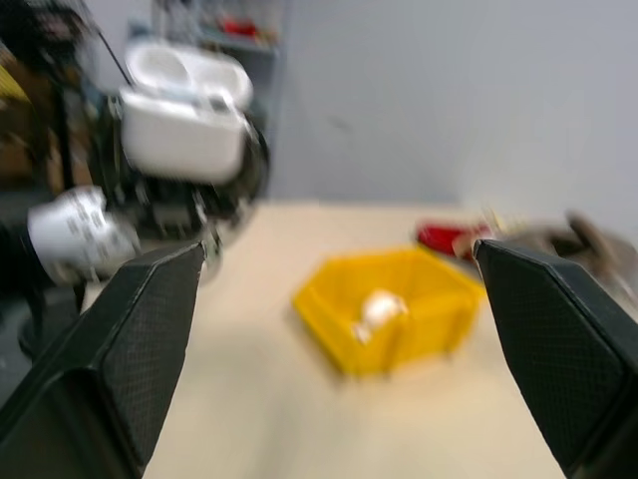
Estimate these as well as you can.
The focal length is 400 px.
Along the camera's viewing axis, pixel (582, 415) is 62 millimeters out.
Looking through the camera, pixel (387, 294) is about 504 millimeters away.
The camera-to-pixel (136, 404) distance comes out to 62 millimeters.
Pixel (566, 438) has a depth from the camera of 66 millimeters.
